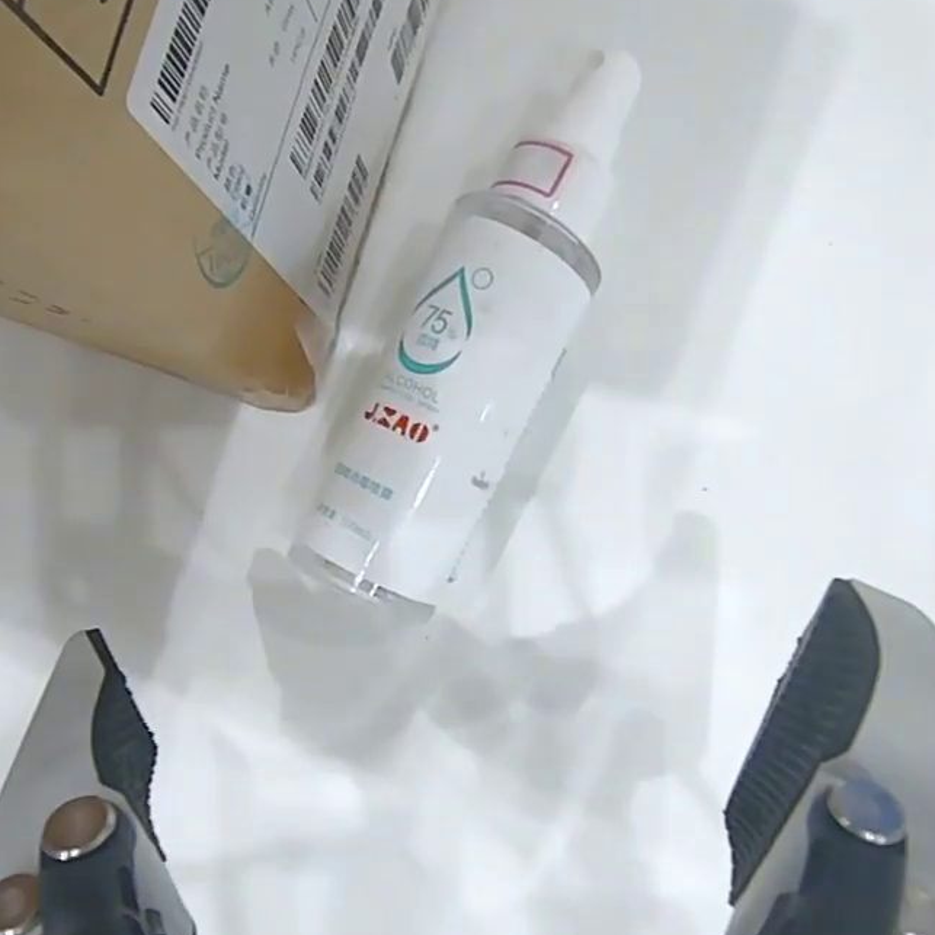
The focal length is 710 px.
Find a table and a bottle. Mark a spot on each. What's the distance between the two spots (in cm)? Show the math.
Table: pixel (886, 12), depth ≈ 18.3 cm
Bottle: pixel (439, 372), depth ≈ 16.0 cm
Offset in the image plane ≈ 16.1 cm
Depth offset = 18.3 − 16.0 = 2.3 cm
Straight-line distance = √(offset in the image plane² + depth offset²) = √(16.1² + 2.3²) = 16.3 cm
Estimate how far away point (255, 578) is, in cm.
20.5
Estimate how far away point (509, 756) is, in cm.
19.9
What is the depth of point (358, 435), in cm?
16.5
